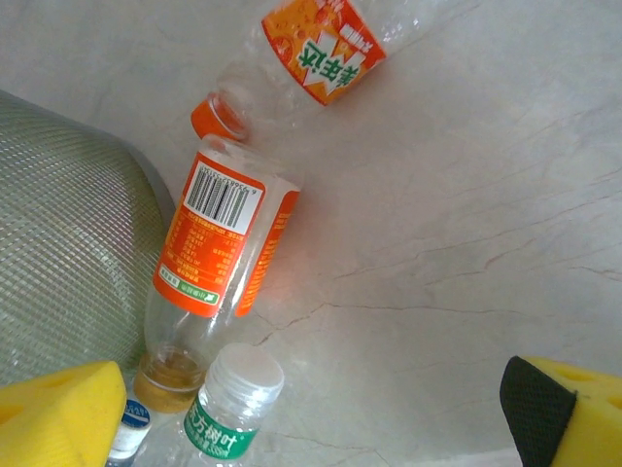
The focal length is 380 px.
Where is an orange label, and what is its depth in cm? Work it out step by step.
Location: (221, 199)
Opposite edges: (178, 305), (232, 170)
Apparent span = sqrt((232 - 178)**2 + (305 - 170)**2) = 145 px
Physical span ~ 7.5 cm
Distance from the camera = focal length * physical span / apparent span = 380 * 7.5 / 145 = 19.7 cm
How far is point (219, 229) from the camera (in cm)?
18.6
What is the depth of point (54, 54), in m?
0.316
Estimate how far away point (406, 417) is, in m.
0.209
